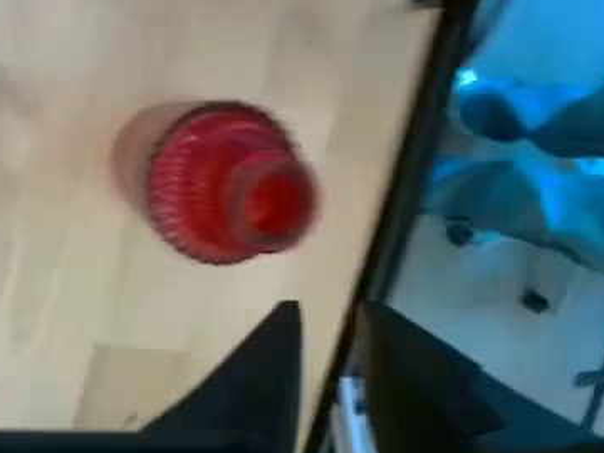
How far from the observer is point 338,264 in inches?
12.96

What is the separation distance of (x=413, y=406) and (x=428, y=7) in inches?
11.67

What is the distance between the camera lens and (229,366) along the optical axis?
74 millimetres

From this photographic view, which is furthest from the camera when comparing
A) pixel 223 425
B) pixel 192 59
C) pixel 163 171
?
pixel 192 59

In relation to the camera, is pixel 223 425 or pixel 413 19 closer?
pixel 223 425

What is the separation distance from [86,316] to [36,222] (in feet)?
0.174

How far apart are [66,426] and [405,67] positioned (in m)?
0.273

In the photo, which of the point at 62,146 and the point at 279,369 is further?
the point at 62,146

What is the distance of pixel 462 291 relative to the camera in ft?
4.592

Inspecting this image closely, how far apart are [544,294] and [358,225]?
1.369m

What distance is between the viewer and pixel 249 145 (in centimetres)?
21.0

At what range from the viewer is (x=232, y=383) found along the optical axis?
6.9cm

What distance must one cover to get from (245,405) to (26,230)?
218mm

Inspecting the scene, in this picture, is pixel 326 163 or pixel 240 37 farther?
pixel 326 163

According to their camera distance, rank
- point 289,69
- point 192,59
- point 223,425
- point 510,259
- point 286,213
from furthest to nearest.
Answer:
1. point 510,259
2. point 289,69
3. point 192,59
4. point 286,213
5. point 223,425

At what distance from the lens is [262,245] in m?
0.198

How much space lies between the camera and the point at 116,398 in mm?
281

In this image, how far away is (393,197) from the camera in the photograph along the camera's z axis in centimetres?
33.3

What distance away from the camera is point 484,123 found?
114.5 centimetres

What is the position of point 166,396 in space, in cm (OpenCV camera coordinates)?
(-7.4, 9.3, 29.4)

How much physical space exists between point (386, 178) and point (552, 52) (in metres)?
1.308

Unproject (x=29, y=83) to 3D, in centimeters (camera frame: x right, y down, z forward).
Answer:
(-12.1, -6.3, 23.3)

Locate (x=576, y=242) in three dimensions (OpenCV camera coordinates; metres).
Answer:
(0.362, 0.021, 0.734)
